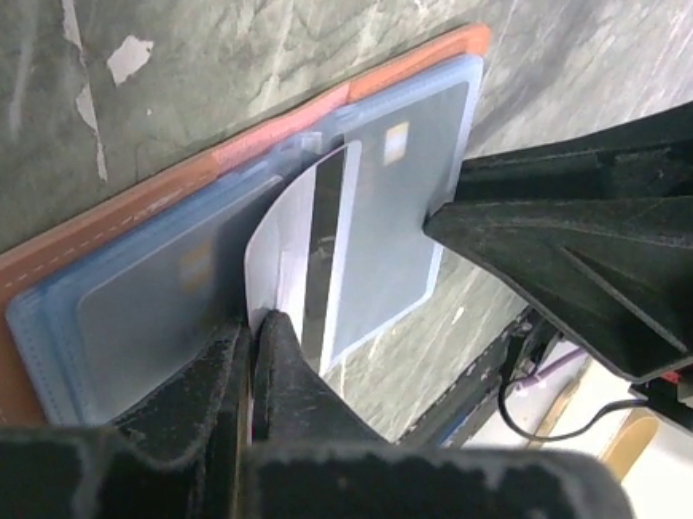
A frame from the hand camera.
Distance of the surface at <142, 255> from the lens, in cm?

Approx. 11.4 cm.

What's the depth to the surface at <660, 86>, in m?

Approx. 0.422 m.

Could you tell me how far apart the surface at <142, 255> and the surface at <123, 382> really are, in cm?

Approx. 2.9 cm.

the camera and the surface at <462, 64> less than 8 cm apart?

Nope.

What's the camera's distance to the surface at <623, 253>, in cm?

Approx. 18.0 cm.

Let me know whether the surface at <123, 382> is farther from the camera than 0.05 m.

Yep.

